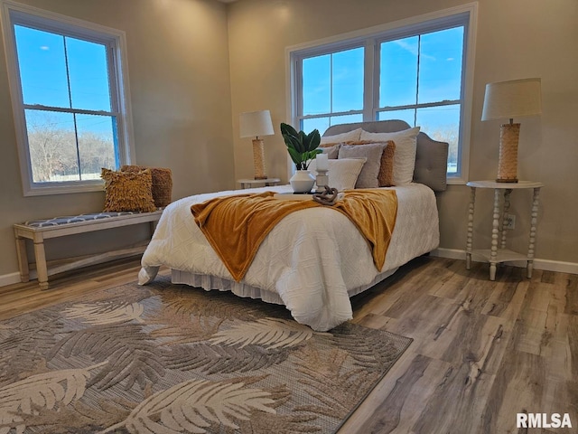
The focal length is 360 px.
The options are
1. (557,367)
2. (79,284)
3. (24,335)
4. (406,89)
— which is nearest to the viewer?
(557,367)

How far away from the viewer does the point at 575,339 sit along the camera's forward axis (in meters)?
1.84

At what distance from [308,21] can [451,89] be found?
178 cm

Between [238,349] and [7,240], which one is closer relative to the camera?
[238,349]

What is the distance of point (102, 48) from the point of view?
3.63 meters

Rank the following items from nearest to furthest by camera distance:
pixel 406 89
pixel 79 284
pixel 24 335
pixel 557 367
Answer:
pixel 557 367, pixel 24 335, pixel 79 284, pixel 406 89

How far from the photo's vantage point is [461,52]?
131 inches

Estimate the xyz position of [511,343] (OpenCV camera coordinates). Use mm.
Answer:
(1120, 634, 1827)

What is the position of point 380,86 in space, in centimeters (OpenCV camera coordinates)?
(96, -137, 381)

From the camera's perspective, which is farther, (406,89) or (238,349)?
(406,89)

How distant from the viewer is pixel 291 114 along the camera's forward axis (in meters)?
4.40

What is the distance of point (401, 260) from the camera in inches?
107

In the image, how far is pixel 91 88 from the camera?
3.55 meters

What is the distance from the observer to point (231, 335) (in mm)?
1958

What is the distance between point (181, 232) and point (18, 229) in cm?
149

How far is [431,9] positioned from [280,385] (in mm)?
3459

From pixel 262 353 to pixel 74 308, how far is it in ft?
4.68

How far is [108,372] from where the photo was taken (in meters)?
1.63

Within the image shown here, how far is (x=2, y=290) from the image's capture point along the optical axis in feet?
9.31

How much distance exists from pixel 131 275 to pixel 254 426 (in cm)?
229

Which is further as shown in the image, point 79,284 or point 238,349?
point 79,284

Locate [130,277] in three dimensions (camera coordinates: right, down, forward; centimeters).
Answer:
(-136, 52, 312)

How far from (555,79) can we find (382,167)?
1466mm
